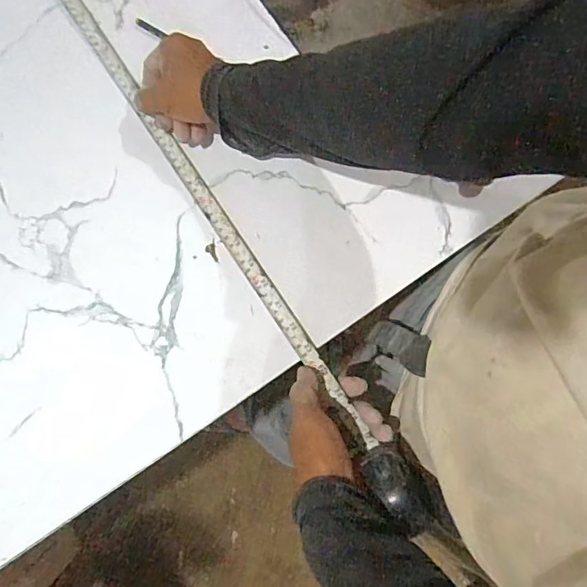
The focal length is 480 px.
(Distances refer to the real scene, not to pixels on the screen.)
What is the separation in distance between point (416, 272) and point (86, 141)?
1.205 ft

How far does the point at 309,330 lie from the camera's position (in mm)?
467

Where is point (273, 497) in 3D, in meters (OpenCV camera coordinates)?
(-0.054, 0.511, 1.218)

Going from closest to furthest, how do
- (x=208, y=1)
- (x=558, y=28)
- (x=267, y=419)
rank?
(x=558, y=28)
(x=208, y=1)
(x=267, y=419)

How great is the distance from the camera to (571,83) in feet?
0.939

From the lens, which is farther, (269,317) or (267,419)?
(267,419)

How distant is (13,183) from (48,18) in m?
0.193

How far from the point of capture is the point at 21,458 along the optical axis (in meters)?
0.423

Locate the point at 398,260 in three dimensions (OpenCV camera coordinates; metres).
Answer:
(0.105, -0.034, 0.488)

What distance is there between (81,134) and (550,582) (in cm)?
51.9

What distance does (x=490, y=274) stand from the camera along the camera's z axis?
383mm

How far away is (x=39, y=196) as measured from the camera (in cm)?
46.3

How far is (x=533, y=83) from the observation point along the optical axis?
29.5 cm

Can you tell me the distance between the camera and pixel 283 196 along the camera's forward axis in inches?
19.19

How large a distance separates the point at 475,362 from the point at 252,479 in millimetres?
1026

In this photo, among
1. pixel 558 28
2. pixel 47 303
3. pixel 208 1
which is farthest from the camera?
pixel 208 1

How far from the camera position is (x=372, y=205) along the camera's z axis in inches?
19.49

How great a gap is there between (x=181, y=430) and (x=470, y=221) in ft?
1.153

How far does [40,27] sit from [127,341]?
0.359 meters

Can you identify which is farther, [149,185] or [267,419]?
[267,419]

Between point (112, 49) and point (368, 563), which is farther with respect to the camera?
point (112, 49)

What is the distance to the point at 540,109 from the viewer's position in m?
0.303

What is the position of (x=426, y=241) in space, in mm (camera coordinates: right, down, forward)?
(135, -54, 495)
